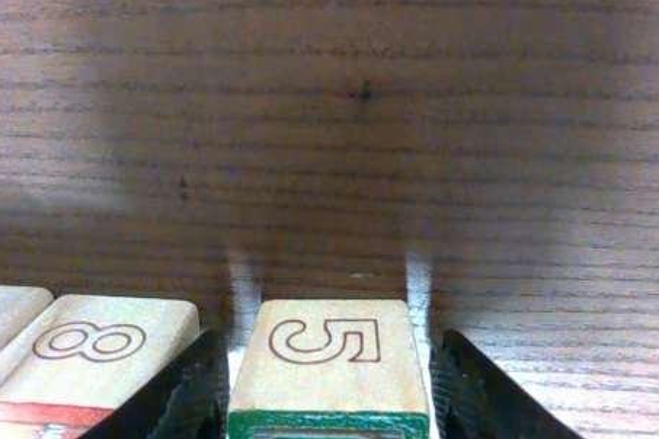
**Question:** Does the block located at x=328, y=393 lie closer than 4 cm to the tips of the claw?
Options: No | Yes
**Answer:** Yes

